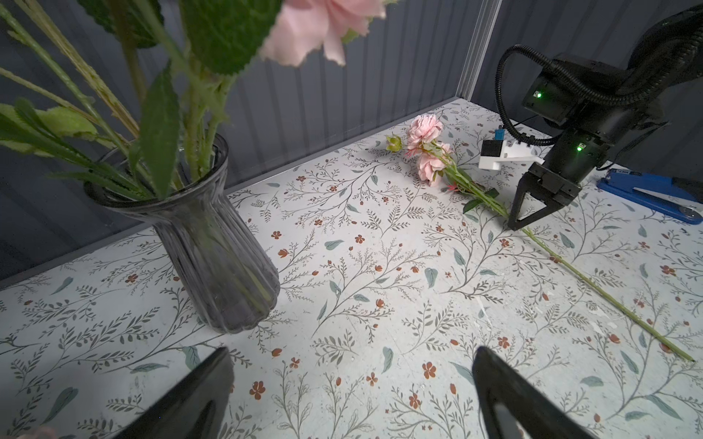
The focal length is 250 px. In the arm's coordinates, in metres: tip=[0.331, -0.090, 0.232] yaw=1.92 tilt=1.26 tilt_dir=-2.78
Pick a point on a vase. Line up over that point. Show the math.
Vase: at (245, 291)
Where the gripper would land: (356, 435)
Error right in the image ~ -0.114 m
Error up in the image ~ 0.100 m
Image right, in the arm's axes = (cos(yaw), sin(yaw)) = (cos(1.92), sin(1.92)) = (-0.342, 0.940)
Image up, in the arm's axes = (-sin(yaw), cos(yaw)) = (-0.940, -0.342)
Move = error right * image right + error up * image up = -0.114 * (-0.342, 0.940) + 0.100 * (-0.940, -0.342) = (-0.055, -0.141) m
Target = tip + move = (0.331, -0.090) + (-0.055, -0.141) = (0.276, -0.231) m
Distance to move = sqrt((-0.055)**2 + (-0.141)**2) = 0.151 m
Lined up to begin with (within 0.02 m)? 0.151 >= 0.02, so no
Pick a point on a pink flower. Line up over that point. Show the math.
Pink flower: at (426, 127)
Where the gripper would land: (356, 435)
Error right in the image ~ 0.138 m
Error up in the image ~ 0.413 m
Image right, in the arm's axes = (cos(yaw), sin(yaw)) = (cos(1.92), sin(1.92)) = (-0.342, 0.940)
Image up, in the arm's axes = (-sin(yaw), cos(yaw)) = (-0.940, -0.342)
Move = error right * image right + error up * image up = 0.138 * (-0.342, 0.940) + 0.413 * (-0.940, -0.342) = (-0.435, -0.012) m
Target = tip + move = (0.331, -0.090) + (-0.435, -0.012) = (-0.104, -0.102) m
Distance to move = sqrt((-0.435)**2 + (-0.012)**2) = 0.435 m
Lined up to begin with (within 0.02 m)? 0.435 >= 0.02, so no
